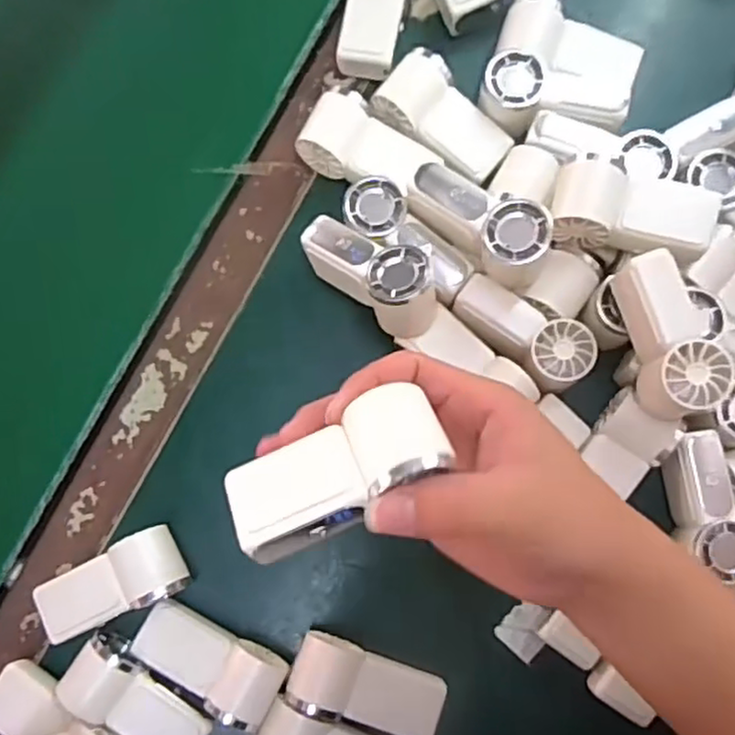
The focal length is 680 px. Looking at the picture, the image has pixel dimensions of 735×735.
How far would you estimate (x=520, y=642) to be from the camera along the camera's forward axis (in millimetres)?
418

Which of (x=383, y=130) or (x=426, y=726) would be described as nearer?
(x=426, y=726)

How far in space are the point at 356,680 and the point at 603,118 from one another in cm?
38.7

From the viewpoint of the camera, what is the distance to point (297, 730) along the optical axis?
37.7 cm

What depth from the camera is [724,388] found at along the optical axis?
0.378 metres

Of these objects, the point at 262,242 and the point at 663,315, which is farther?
the point at 262,242

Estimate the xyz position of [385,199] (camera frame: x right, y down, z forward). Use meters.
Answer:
(0.010, -0.102, 0.445)

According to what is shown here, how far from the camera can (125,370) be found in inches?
18.65

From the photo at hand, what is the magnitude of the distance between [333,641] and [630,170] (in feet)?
1.139

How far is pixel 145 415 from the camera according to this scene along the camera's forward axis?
455 mm

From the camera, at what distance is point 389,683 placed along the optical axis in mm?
393

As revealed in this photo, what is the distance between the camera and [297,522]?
27.0 cm

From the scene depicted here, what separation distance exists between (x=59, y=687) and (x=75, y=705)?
16mm

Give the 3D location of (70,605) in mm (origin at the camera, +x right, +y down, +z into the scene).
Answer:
(-187, 150, 403)

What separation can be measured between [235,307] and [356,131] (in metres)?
0.139

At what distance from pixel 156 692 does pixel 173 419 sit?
17.6 cm

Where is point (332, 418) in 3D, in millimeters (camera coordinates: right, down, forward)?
(-15, 23, 287)

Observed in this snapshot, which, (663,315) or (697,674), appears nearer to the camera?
(697,674)

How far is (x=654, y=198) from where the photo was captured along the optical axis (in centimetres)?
43.6

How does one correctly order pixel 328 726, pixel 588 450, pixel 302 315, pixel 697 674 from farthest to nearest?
pixel 302 315, pixel 588 450, pixel 328 726, pixel 697 674

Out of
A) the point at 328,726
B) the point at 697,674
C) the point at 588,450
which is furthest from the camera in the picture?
the point at 588,450

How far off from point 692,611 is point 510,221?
23.3cm

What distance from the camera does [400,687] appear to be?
0.394m
